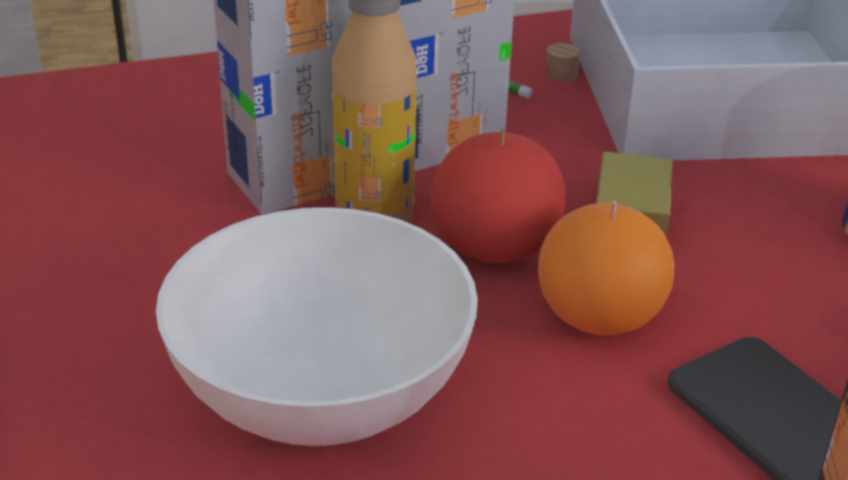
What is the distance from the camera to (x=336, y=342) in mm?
685

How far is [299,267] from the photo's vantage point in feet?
2.278

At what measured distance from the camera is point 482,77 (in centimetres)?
82.6

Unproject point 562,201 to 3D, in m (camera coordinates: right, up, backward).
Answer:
(0.082, 0.023, -0.733)

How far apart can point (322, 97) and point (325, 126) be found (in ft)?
0.070

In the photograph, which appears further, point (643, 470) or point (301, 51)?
point (301, 51)

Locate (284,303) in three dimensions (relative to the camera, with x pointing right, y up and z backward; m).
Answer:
(-0.078, -0.036, -0.691)

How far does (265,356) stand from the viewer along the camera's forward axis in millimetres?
673

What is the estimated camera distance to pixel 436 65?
2.627 ft

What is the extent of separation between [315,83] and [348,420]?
0.263 meters

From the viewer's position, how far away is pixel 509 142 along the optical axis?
0.728 m

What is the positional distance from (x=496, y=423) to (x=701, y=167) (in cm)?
29.9

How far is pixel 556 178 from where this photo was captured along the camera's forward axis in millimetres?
727

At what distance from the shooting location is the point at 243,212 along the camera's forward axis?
79.5 cm

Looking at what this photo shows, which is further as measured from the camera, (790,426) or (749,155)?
(749,155)

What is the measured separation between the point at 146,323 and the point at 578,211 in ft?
0.828

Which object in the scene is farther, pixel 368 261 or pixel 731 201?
pixel 731 201
